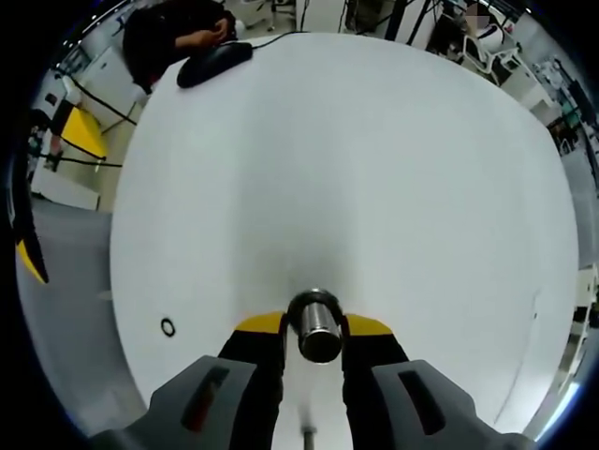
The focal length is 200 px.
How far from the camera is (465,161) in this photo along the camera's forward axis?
6.18 inches

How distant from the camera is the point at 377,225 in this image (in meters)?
0.146

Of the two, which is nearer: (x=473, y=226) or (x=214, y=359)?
(x=214, y=359)

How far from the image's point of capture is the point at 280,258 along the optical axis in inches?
5.62

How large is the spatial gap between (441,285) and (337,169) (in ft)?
0.437

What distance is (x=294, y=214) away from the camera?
0.485ft

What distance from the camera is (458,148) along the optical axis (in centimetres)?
16.0

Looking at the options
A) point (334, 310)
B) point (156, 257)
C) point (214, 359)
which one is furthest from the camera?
point (156, 257)

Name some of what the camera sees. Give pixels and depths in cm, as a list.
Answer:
- large bolt (318, 336): 7.5 cm

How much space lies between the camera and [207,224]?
0.147 metres

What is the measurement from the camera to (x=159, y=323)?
5.21 inches

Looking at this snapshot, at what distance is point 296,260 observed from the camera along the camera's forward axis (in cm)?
14.2

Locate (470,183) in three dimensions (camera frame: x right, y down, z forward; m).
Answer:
(0.173, -0.049, 0.153)

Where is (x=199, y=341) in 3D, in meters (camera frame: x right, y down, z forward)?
(-0.090, 0.095, 0.131)

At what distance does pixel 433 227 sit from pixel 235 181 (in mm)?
171

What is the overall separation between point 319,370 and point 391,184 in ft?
0.531

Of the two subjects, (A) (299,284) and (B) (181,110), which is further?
(B) (181,110)

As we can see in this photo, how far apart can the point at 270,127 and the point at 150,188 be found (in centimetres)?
13.7
